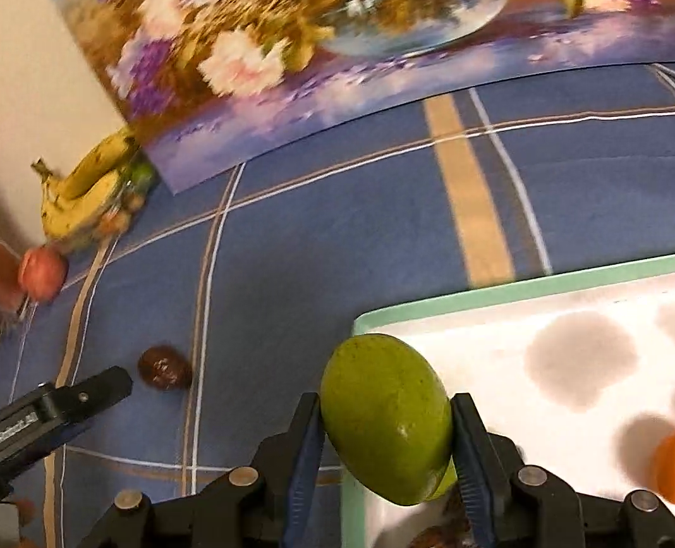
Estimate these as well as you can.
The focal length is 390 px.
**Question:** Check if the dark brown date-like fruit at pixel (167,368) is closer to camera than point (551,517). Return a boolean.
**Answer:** False

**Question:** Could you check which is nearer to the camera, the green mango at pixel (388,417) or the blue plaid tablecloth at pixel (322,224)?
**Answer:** Measured from the camera, the closer of the green mango at pixel (388,417) and the blue plaid tablecloth at pixel (322,224) is the green mango.

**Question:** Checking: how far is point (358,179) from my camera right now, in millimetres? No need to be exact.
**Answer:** The range from the camera to point (358,179) is 290 mm.

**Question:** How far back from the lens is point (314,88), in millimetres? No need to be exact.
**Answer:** From the lens, point (314,88) is about 324 mm away.

